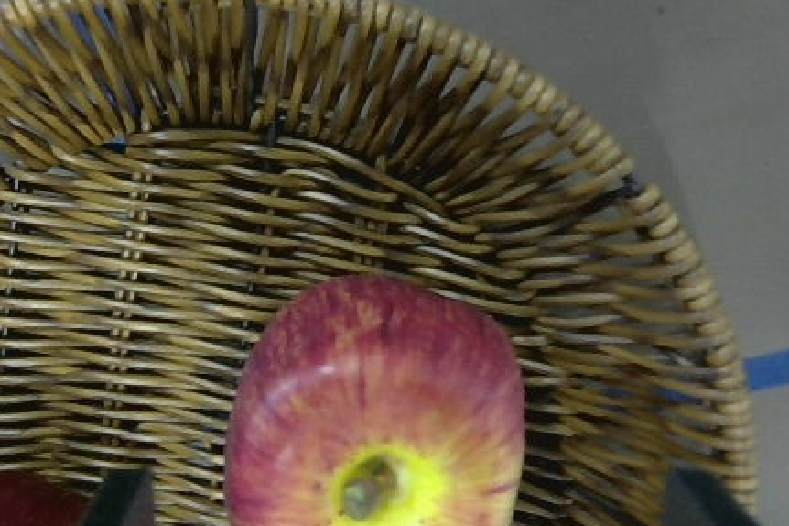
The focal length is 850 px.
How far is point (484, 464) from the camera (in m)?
0.161
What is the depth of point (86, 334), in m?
0.226
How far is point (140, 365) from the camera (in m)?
0.227
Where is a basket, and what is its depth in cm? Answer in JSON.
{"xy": [24, 252], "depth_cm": 22.2}
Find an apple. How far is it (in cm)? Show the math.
Location: (374, 437)
Opposite edges: (231, 421), (517, 484)
Size in pixels = √((517 − 231)² + (484 − 421)²) = 293 px
Real size ≈ 5.7 cm
Depth = focal length × real size / size in pixels = 850 × 5.7 / 293 = 16.5 cm
